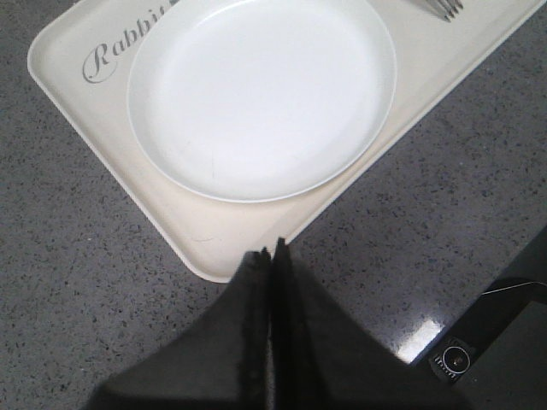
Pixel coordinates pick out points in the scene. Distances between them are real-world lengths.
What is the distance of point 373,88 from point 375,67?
15 millimetres

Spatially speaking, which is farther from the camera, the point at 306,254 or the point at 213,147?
the point at 213,147

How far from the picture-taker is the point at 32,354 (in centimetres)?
26.5

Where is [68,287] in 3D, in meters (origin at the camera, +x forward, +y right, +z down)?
(0.277, -0.135, 0.067)

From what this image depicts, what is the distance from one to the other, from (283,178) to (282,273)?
171 mm

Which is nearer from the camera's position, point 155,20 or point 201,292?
point 201,292

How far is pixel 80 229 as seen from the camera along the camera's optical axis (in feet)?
0.95

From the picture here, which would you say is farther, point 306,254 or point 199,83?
point 199,83

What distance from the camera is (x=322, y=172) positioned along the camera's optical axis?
27.0 cm

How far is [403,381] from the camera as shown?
62 mm

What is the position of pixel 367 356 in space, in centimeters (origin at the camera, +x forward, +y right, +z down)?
(6.9, 1.5, 2.8)

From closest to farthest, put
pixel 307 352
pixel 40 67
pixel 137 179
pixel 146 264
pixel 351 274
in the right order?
pixel 307 352 → pixel 351 274 → pixel 146 264 → pixel 137 179 → pixel 40 67

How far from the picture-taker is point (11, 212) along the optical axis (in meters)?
0.30

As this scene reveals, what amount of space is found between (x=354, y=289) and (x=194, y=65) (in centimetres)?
20.1

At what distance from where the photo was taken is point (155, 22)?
344 millimetres

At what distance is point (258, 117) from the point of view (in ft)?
0.97

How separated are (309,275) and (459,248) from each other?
0.17 meters

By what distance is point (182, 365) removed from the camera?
2.50 inches

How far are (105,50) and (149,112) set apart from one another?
8.2cm

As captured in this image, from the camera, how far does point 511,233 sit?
24.6cm

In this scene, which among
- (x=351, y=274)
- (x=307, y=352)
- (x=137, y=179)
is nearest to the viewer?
(x=307, y=352)

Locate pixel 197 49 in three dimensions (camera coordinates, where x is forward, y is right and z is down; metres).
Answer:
(0.324, -0.059, -0.106)

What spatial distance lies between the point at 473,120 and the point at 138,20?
0.886 ft
